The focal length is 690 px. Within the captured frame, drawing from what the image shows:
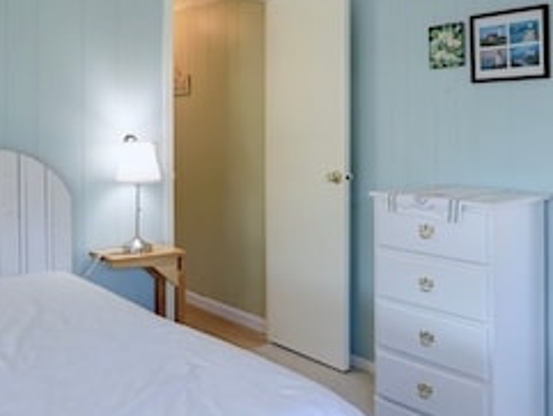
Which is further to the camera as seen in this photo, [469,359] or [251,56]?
[251,56]

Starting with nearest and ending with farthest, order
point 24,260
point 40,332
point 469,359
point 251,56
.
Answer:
point 40,332 < point 469,359 < point 24,260 < point 251,56

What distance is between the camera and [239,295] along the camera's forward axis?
197 inches

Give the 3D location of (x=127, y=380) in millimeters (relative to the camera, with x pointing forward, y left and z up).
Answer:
(1919, 392, -444)

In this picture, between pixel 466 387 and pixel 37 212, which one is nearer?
pixel 466 387

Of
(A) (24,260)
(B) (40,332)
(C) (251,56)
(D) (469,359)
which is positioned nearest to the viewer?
(B) (40,332)

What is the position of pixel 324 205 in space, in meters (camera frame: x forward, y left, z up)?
(3.93, -0.28, 0.03)

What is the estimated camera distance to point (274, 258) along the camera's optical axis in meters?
4.35

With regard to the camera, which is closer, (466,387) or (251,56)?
(466,387)

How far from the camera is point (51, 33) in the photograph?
3.47 meters

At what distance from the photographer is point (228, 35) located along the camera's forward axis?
481cm

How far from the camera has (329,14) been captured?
3.74 meters

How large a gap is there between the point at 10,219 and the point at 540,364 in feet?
8.19

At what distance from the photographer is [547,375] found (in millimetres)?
3084

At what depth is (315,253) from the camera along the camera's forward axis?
13.2ft

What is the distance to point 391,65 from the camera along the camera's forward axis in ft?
12.0

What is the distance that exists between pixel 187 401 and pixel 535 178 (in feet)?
6.44

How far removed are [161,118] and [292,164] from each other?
82cm

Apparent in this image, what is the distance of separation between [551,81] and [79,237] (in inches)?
95.3

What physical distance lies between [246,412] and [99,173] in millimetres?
2295

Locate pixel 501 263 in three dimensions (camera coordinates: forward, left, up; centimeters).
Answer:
(279, -90, -21)

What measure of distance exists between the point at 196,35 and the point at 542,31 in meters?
2.91

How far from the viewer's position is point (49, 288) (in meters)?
3.00
